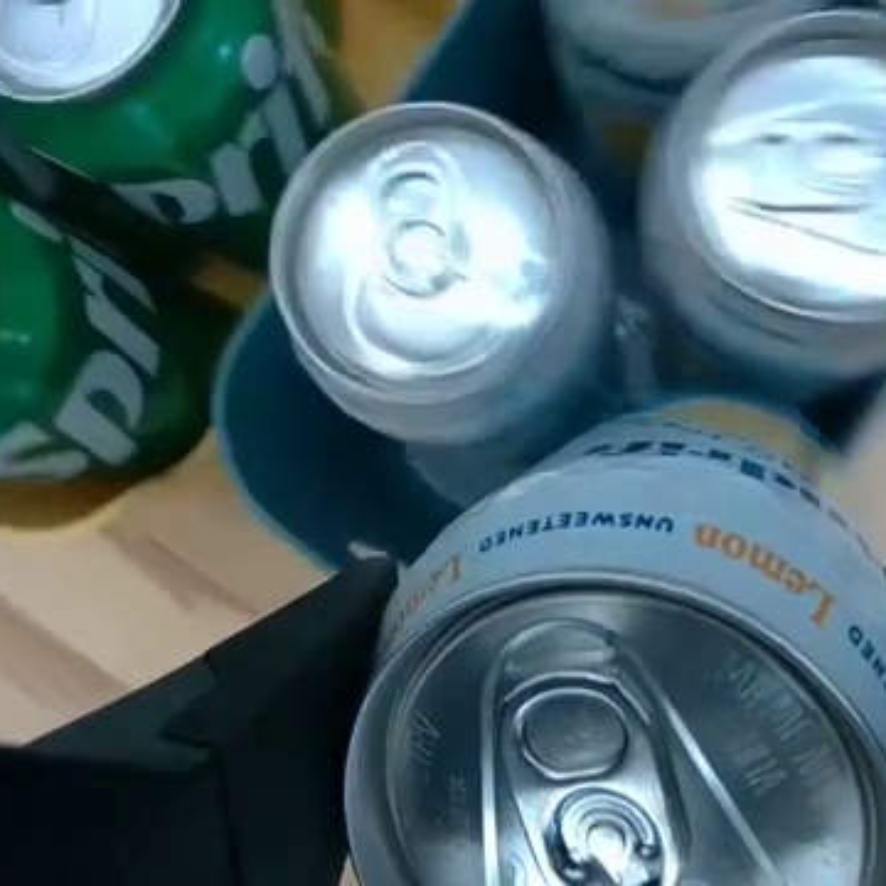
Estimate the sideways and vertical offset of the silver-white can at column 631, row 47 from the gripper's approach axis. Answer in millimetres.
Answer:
right: 3 and up: 75
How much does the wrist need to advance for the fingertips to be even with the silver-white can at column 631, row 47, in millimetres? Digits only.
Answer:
83
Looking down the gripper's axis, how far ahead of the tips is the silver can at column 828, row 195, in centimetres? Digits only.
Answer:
4.8
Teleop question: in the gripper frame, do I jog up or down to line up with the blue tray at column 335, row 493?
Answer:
down
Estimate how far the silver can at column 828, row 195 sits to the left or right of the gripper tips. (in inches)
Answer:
right: 1.4
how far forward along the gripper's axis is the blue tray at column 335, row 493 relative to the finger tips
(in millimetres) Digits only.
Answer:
95
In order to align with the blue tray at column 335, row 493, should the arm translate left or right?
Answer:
left
